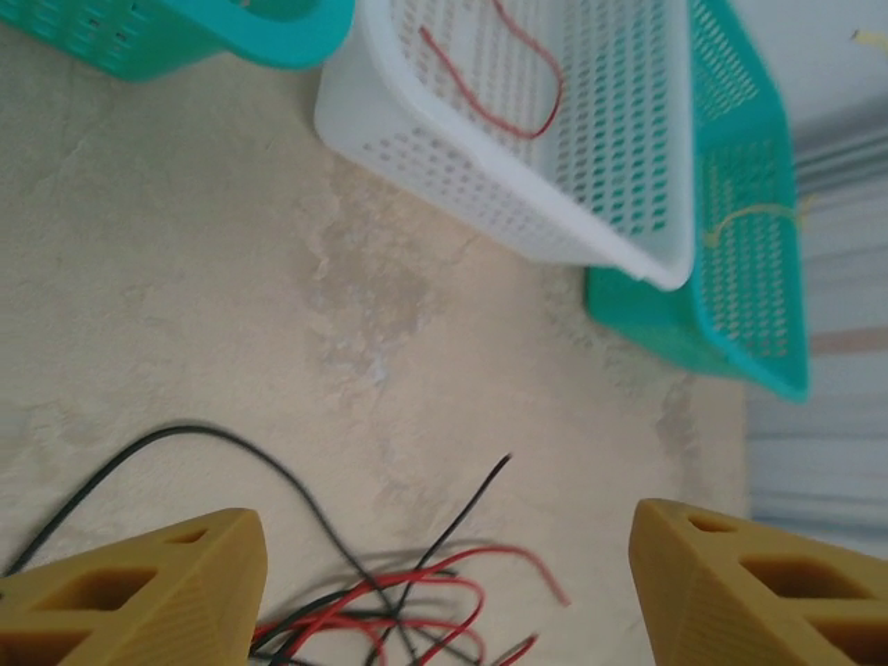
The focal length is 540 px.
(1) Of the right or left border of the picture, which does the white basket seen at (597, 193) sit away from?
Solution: Left.
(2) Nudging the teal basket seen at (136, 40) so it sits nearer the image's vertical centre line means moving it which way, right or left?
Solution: Right.
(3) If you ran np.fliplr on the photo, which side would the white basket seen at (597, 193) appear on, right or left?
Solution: Left.
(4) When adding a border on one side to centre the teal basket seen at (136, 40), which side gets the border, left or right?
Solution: Left.
